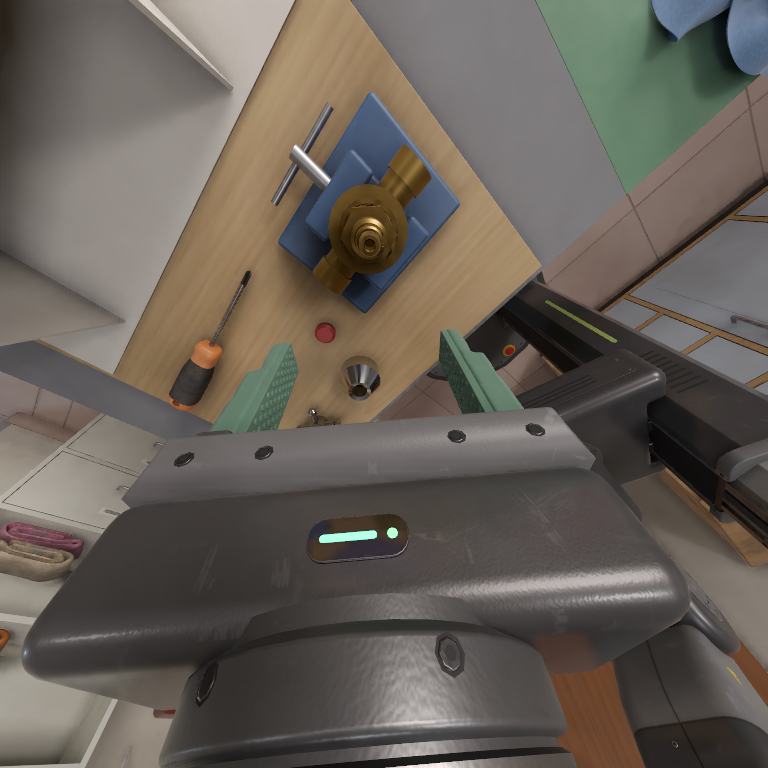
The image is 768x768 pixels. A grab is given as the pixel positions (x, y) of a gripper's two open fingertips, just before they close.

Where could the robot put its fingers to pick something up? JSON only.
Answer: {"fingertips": [[334, 371], [386, 376]]}

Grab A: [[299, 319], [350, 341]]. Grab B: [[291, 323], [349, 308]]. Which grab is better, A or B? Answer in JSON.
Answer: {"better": "A", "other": "slips"}

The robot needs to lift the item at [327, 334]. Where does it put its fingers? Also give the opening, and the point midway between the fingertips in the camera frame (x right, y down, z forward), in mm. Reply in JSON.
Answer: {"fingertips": [[307, 325], [344, 336]], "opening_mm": 45, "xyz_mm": [-69, -63, 327]}

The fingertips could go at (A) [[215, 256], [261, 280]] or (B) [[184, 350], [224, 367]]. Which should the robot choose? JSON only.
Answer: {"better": "B", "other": "off_balance"}

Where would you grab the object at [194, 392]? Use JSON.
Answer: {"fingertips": [[192, 331], [234, 352]]}

